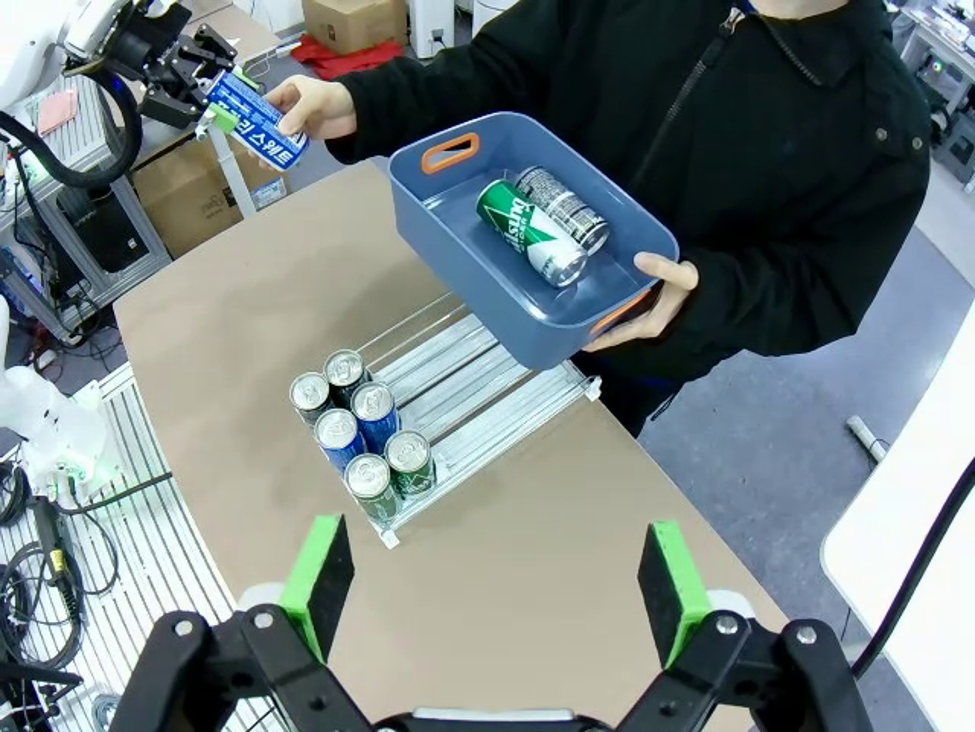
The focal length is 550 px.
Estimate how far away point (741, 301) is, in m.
0.54
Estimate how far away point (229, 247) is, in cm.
93.7
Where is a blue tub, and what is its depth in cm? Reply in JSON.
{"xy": [543, 324], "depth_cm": 48.5}
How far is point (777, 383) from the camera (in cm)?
187.4
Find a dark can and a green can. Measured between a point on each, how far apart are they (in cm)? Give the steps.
Dark can: at (407, 450), depth ≈ 61.9 cm
Green can: at (526, 227), depth ≈ 56.4 cm
Offset in the image plane ≈ 27.5 cm
Depth offset = 61.9 - 56.4 = 5.5 cm
Total distance = √(offset in the image plane² + depth offset²) = √(27.5² + 5.5²) = 28.0 cm
